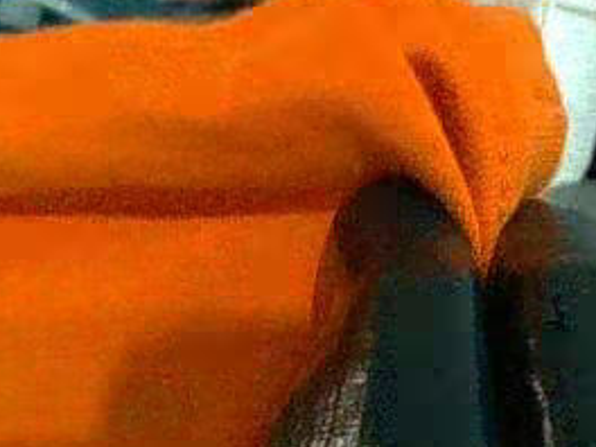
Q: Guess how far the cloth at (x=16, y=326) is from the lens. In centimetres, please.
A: The camera is 11.0 centimetres from the cloth at (x=16, y=326).
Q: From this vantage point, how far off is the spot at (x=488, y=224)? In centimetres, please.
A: The spot at (x=488, y=224) sits about 8.2 centimetres away.
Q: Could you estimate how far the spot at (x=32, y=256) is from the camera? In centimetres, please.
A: Maybe 11.0 centimetres.
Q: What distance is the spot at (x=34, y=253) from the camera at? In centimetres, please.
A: Approximately 11.0 centimetres.
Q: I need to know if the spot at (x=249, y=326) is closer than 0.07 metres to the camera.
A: nope
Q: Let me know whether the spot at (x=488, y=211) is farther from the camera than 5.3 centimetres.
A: yep
